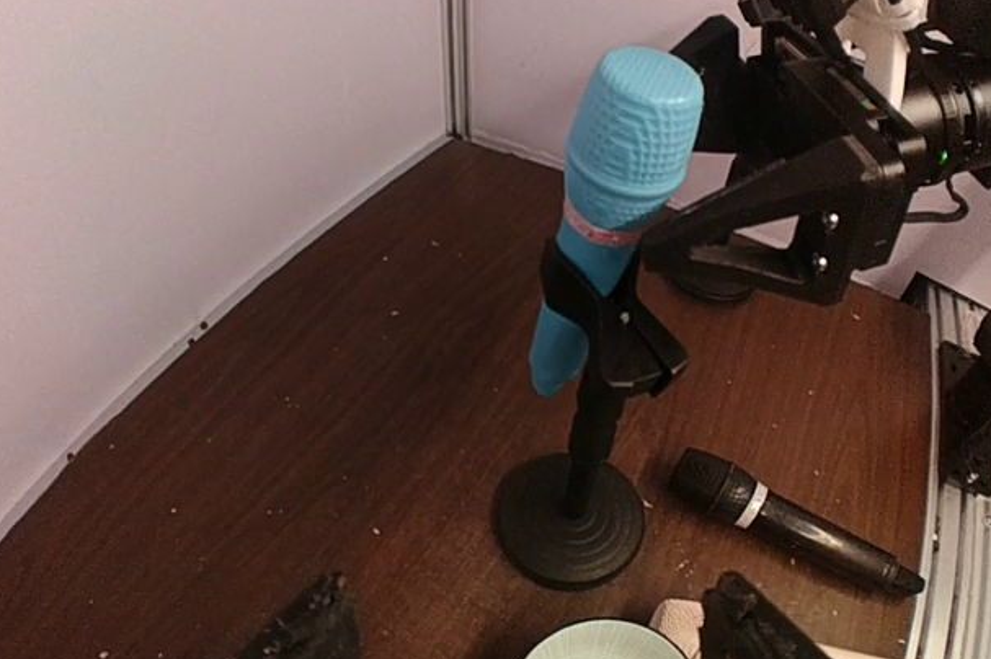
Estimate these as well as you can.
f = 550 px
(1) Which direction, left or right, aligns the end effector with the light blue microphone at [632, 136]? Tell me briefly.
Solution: Pretty sure it's right.
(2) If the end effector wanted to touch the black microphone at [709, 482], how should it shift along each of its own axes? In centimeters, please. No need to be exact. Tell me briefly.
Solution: You'd move 13 centimetres right, 17 centimetres down and 23 centimetres forward.
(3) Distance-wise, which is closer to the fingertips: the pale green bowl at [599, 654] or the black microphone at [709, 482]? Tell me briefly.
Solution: The pale green bowl.
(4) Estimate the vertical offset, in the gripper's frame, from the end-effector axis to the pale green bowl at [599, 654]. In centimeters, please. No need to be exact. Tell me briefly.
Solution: Go 22 centimetres down.
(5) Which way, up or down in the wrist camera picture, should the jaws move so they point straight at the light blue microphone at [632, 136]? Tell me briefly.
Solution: Direction: up.
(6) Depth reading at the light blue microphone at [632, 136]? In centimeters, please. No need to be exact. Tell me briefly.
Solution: Estimated at 16 centimetres.
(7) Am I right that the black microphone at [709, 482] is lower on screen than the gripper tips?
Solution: No.
